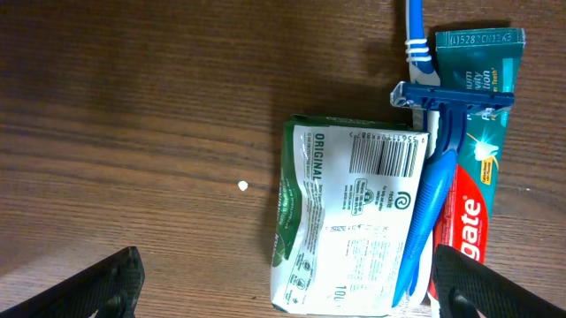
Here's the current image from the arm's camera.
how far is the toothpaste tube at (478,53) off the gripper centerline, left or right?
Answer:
Right: 8.2 cm
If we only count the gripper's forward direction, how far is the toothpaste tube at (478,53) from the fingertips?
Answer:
5.4 cm
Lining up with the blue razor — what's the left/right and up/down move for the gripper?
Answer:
Right: 6.7 cm, then up: 4.5 cm
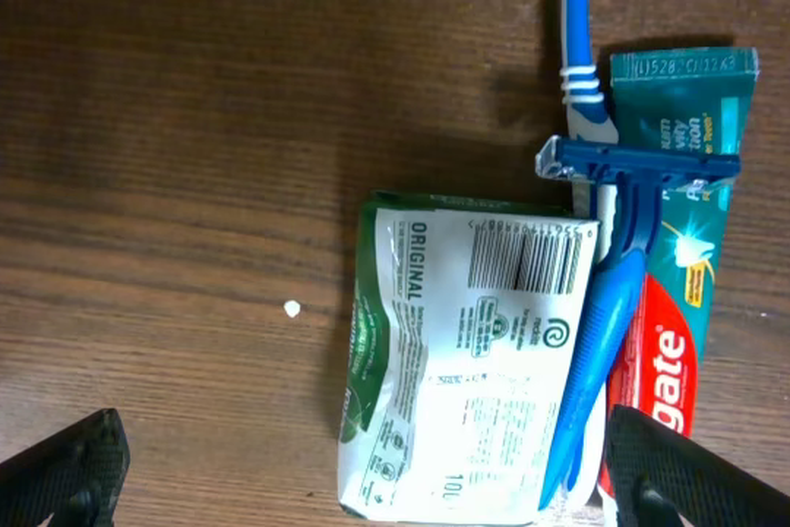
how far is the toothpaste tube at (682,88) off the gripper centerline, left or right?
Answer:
Right: 8.3 cm
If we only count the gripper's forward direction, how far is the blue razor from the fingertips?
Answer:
3.5 cm
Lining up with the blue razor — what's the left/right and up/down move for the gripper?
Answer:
Right: 6.6 cm, then up: 4.5 cm
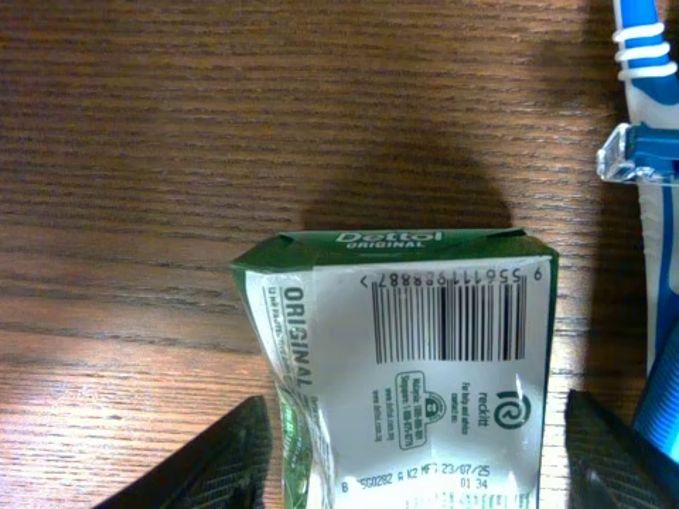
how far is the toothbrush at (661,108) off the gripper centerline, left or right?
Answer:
Right: 4.6 cm
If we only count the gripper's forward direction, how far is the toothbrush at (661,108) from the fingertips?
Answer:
1.3 cm
